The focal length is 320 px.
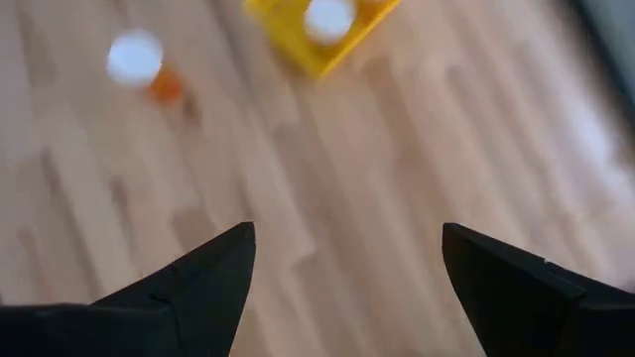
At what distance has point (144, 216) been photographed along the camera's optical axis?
0.340 metres

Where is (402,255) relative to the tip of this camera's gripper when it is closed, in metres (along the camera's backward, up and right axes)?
(-0.248, -0.065, 0.077)

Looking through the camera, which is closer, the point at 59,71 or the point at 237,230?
the point at 237,230

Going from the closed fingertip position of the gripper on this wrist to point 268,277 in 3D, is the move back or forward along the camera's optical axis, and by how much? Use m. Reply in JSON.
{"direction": "forward", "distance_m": 0.235}

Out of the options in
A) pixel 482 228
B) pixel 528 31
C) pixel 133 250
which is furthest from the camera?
pixel 528 31

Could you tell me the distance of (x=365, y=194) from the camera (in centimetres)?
36.0

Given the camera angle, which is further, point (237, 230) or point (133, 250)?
point (133, 250)

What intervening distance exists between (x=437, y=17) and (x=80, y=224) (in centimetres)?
46.3

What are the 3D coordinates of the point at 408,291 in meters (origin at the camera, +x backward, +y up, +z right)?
(-0.354, -0.122, 0.093)

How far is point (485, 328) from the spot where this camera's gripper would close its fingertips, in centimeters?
4.6

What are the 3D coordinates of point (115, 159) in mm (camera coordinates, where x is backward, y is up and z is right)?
(-343, 22, -223)

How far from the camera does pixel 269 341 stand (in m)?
0.338

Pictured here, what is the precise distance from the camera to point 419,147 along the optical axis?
1.214 ft

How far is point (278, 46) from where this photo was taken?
36.8cm

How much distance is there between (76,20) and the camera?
0.353 metres

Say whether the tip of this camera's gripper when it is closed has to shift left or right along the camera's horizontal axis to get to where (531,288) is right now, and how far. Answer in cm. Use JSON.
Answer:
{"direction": "right", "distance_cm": 3.3}

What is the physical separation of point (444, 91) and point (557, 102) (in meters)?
0.141

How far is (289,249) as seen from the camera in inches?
13.72

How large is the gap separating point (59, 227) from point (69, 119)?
0.115 m

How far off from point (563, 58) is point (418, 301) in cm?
34.6

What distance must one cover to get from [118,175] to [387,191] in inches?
11.49

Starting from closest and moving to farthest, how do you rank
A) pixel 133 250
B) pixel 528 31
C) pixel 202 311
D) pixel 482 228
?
pixel 202 311, pixel 133 250, pixel 482 228, pixel 528 31

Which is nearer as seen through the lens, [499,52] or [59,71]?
[59,71]

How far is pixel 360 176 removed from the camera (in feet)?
1.187

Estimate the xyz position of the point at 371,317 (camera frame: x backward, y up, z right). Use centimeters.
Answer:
(-34.8, -14.9, 5.2)

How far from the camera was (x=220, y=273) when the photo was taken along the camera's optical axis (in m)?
0.078

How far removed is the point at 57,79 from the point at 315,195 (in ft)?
1.006
